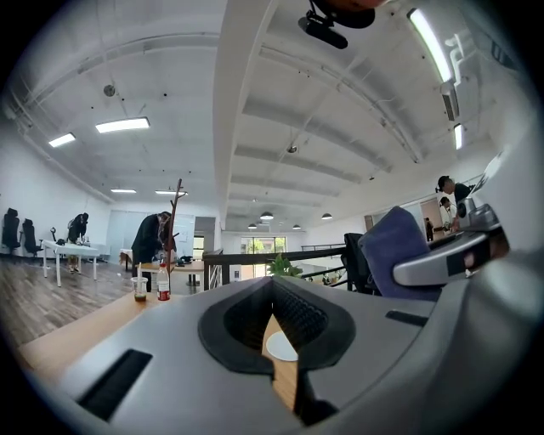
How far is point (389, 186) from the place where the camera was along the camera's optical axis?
164.00 inches

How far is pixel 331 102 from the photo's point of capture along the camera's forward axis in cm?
187.2

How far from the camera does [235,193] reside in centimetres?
539.6

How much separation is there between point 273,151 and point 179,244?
15.472 ft

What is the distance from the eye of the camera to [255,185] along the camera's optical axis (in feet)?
15.993

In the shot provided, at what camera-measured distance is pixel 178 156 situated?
3115mm

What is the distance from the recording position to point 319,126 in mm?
2493

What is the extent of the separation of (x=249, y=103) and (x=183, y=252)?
516.8cm

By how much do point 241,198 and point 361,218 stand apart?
595.4cm

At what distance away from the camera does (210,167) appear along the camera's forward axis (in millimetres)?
3855

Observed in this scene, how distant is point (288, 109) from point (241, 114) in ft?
3.113

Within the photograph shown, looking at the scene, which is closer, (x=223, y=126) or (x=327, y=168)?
(x=223, y=126)

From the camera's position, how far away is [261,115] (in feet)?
7.172

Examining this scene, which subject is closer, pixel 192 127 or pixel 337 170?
pixel 192 127

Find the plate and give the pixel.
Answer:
(280, 346)

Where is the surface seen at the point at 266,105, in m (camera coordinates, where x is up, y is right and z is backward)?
(2.165, -0.085, -2.082)

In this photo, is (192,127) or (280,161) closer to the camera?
(192,127)

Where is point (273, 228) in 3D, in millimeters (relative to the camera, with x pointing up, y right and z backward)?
(-696, 125, -6501)
